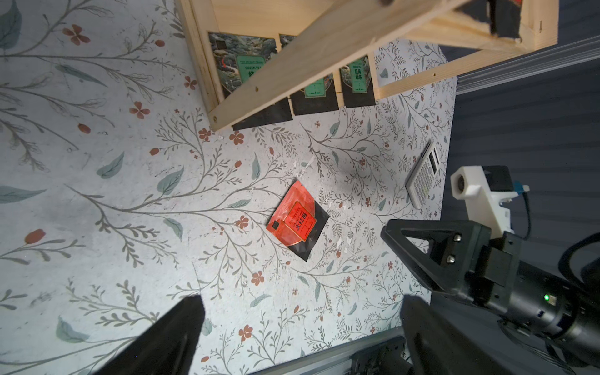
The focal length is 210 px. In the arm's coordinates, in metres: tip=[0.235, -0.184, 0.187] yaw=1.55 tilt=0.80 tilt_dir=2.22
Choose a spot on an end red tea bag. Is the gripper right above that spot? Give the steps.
End red tea bag: pixel (297, 224)
Spot straight below the gripper: (201, 235)
Gap right in the image ~ 0.126 m
Gap up in the image ~ -0.001 m
Image right, in the arm's axes = (cos(yaw), sin(yaw)) = (cos(1.55), sin(1.55)) = (0.021, 1.000)
Image up, in the arm's axes = (-sin(yaw), cos(yaw)) = (-1.000, 0.021)
Move = gap right * image right + gap up * image up = 0.126 * (0.021, 1.000) + (-0.001) * (-1.000, 0.021) = (0.004, 0.126) m
New position = tip + move = (0.235, -0.184) + (0.004, 0.126) = (0.239, -0.058) m
Distance to move = sqrt(0.004**2 + 0.126**2) = 0.126 m
Lined up (within 0.02 m)? 0.126 >= 0.02, so no
